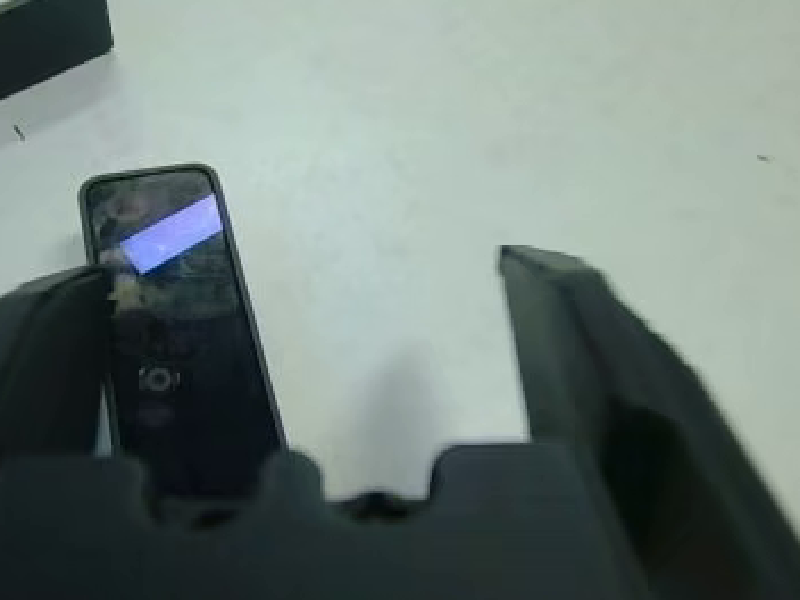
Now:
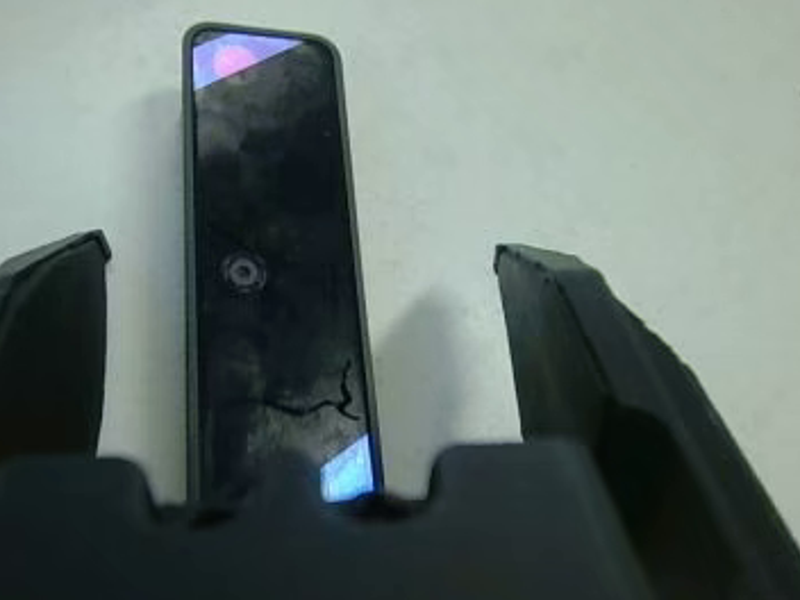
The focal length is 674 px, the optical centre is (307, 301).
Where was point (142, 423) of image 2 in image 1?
hidden
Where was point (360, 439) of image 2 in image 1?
hidden
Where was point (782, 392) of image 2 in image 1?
hidden
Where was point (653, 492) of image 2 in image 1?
on the gripper
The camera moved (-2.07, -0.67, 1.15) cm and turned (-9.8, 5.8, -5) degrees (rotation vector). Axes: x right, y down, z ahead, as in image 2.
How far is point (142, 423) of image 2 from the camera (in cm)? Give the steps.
In image 1: hidden, so can't triangulate
Estimated depth: about 10.6 cm
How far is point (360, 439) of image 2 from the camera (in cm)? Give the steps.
In image 1: hidden, so can't triangulate
Estimated depth: about 9.7 cm
